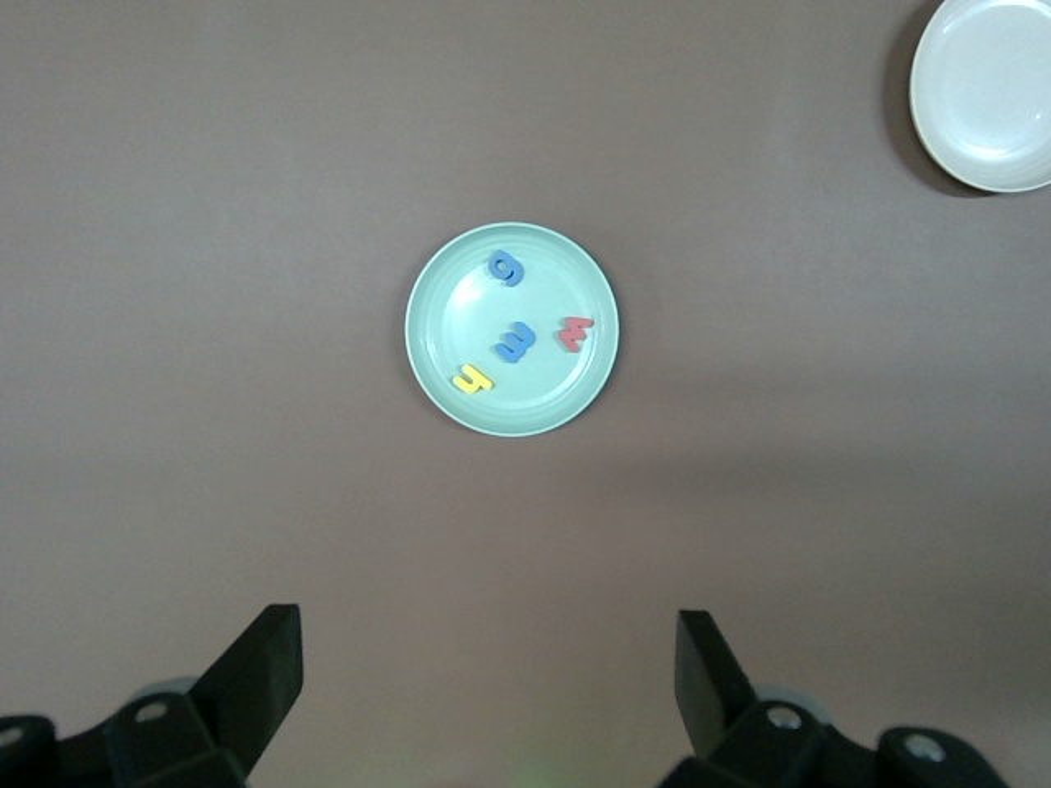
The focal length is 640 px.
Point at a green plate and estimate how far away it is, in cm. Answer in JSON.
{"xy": [513, 329], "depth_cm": 61.5}
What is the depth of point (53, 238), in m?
0.598
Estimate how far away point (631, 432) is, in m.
0.641
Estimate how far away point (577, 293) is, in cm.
61.1
